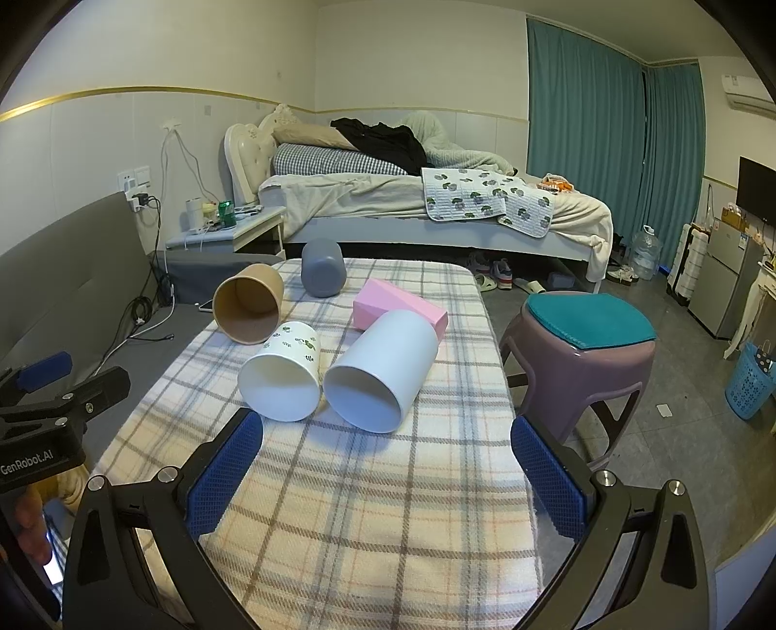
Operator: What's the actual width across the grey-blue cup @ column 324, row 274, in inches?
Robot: 2.5 inches
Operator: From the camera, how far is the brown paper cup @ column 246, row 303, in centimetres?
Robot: 39.6 centimetres
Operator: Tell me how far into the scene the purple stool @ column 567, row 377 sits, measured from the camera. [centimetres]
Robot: 42.7 centimetres
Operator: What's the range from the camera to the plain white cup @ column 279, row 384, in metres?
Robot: 0.250 metres
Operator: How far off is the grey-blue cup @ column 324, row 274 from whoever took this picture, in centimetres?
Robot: 42.8 centimetres
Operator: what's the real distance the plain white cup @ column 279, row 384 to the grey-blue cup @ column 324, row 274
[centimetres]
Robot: 21.8 centimetres
